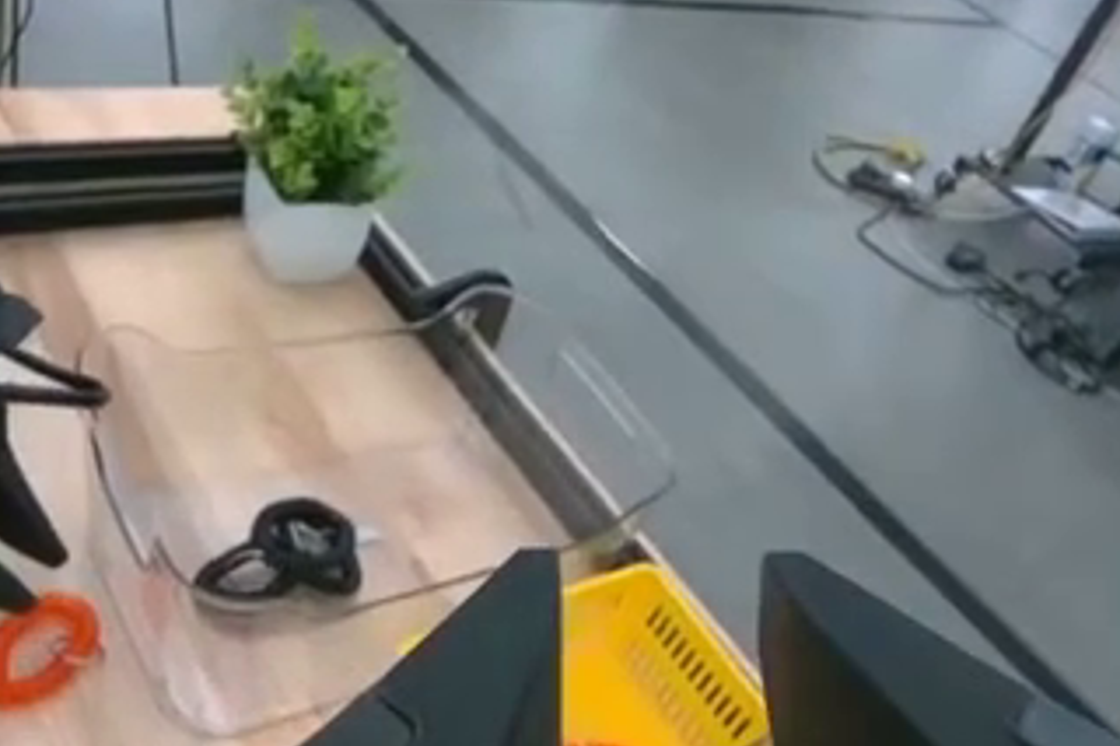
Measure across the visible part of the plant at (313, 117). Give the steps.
True size ≈ 10.9 cm
Edge pixels: (309, 18), (318, 200)
Apparent size = √((318 − 309)² + (200 − 18)²) = 182 px
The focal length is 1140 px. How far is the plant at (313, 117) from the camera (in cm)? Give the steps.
Distance from the camera = focal length × true size / apparent size = 1140 × 10.9 / 182 = 68.3 cm
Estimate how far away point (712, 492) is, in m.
2.169
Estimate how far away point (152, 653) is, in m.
0.514
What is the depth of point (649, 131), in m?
3.354
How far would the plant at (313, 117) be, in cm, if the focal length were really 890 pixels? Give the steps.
Distance from the camera = focal length × true size / apparent size = 890 × 10.9 / 182 = 53.3 cm
